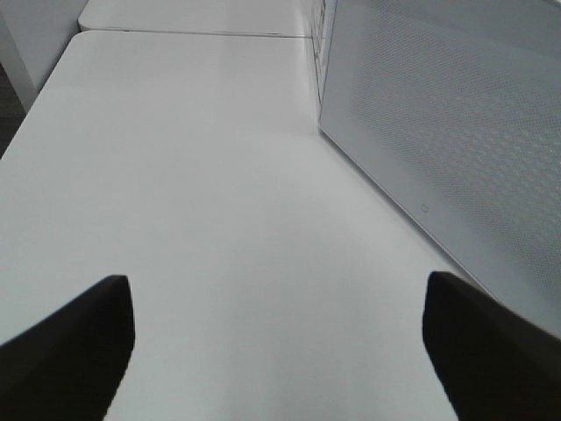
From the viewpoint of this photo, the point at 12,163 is 47.3 cm away.
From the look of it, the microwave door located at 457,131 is 35.0 cm from the camera.
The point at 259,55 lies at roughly 64.0 cm from the camera.
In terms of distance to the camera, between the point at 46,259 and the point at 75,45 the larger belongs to the point at 75,45.
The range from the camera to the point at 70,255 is 39.4 cm.
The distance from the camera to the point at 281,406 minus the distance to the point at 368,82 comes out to -10.3 cm.
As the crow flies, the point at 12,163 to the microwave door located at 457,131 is 44.9 cm.
